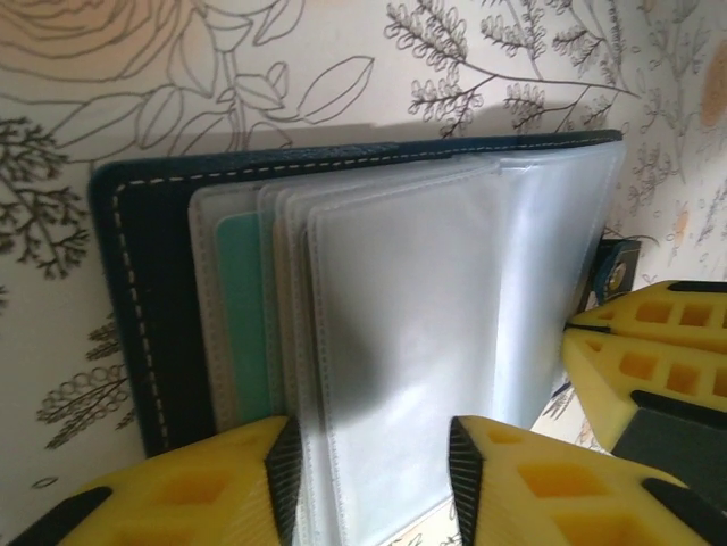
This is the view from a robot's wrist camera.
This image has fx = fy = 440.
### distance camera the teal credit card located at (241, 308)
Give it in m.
About 0.08 m

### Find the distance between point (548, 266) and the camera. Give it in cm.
About 13 cm

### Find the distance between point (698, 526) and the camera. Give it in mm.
About 53 mm

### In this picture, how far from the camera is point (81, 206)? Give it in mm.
About 67 mm

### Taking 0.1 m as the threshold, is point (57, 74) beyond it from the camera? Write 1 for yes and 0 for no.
0

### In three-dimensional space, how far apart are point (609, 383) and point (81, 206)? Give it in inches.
About 6 in

